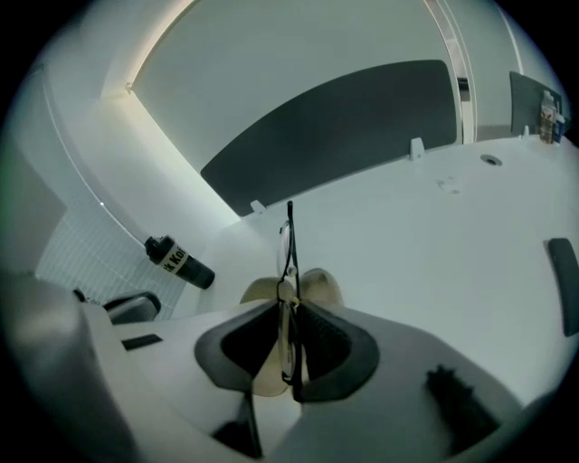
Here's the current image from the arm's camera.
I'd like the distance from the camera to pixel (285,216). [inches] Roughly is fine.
roughly 16 in
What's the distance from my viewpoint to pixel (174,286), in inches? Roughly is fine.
roughly 18 in
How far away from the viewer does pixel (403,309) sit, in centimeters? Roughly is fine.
roughly 13 cm
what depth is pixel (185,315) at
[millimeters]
roughly 338 mm
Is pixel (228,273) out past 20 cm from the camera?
yes
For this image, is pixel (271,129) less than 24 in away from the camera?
yes
